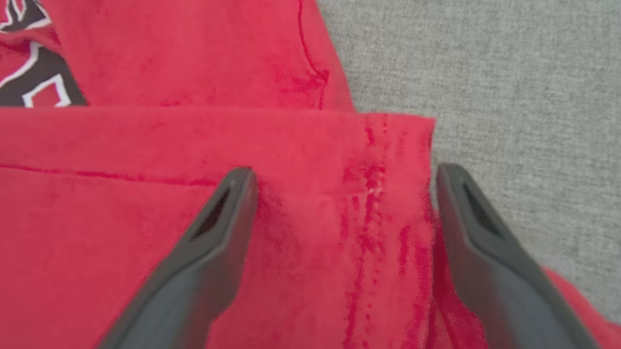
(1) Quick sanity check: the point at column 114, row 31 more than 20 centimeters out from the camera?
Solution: No.
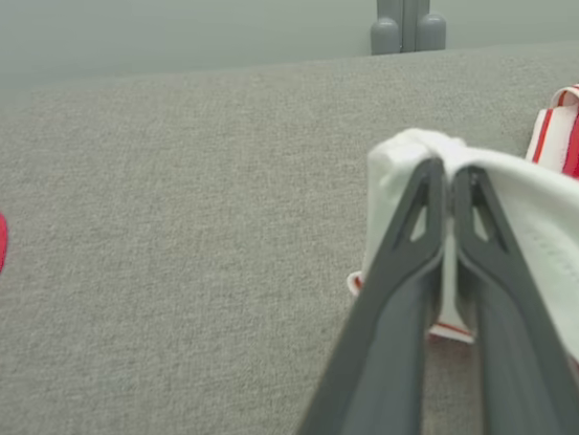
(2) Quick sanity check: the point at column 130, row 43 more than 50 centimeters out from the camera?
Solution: Yes.
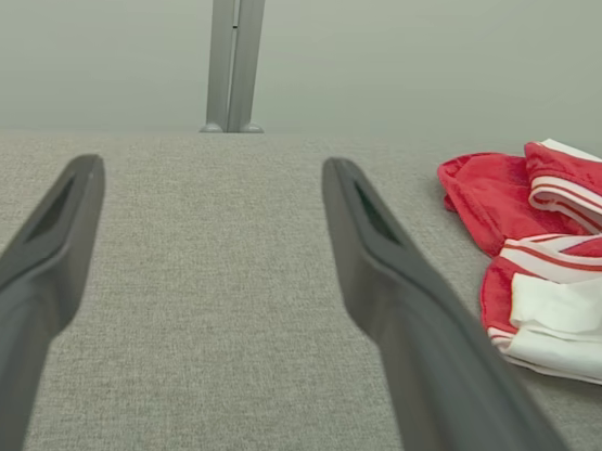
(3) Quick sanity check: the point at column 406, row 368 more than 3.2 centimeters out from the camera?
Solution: Yes.
